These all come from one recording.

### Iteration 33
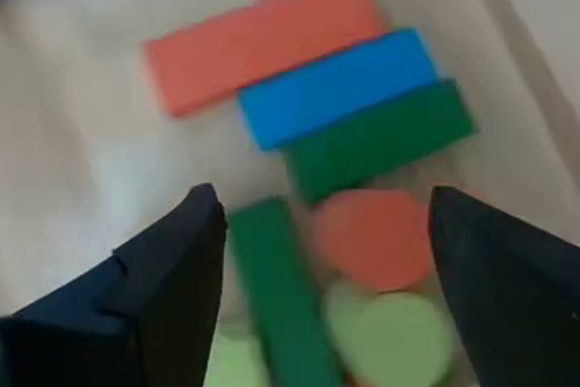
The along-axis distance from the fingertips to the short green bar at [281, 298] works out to 6 centimeters.
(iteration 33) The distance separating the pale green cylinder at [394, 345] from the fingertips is 7 centimeters.

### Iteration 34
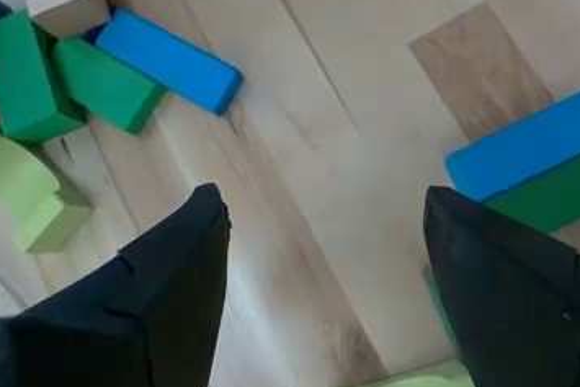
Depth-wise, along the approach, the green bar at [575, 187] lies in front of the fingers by 11 centimeters.
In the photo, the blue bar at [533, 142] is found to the right of the gripper.

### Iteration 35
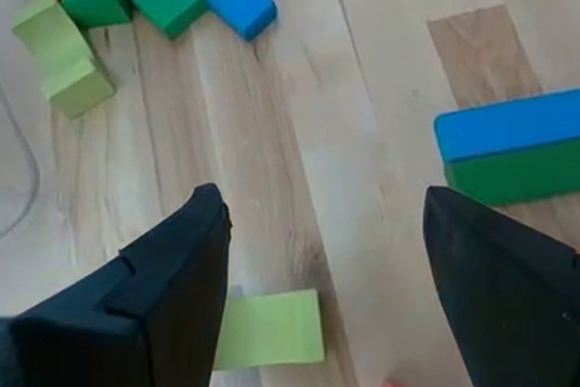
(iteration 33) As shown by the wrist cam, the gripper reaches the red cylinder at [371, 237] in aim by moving down.

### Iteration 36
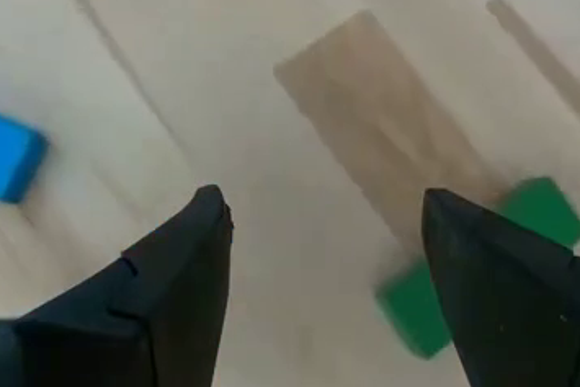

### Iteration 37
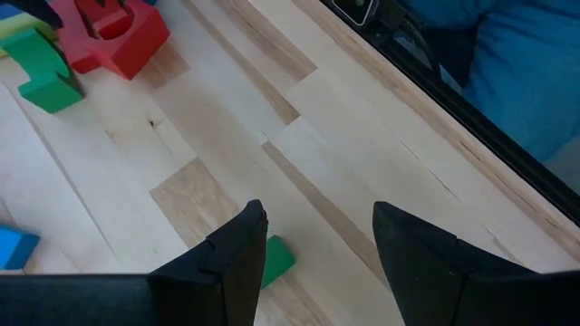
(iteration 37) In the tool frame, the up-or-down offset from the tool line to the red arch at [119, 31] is 8 centimeters up.

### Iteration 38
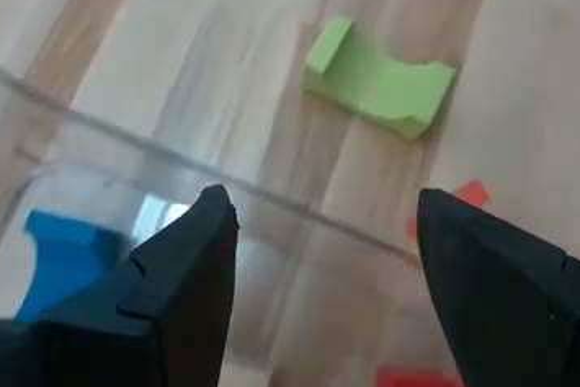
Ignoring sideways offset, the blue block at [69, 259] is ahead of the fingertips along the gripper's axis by 9 centimeters.
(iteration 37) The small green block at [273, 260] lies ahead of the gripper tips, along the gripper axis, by 7 centimeters.
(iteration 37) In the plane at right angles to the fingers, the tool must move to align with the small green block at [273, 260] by 2 centimeters left and 7 centimeters down.
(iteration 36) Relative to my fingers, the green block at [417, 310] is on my right.
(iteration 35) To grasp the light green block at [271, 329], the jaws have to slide left.
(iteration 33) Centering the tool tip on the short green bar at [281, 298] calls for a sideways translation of 1 centimeter left.
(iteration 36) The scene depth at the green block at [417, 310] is 17 centimeters.
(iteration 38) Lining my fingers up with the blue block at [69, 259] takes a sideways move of 10 centimeters left.
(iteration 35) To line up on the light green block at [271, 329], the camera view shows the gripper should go down.
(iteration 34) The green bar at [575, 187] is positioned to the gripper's right.
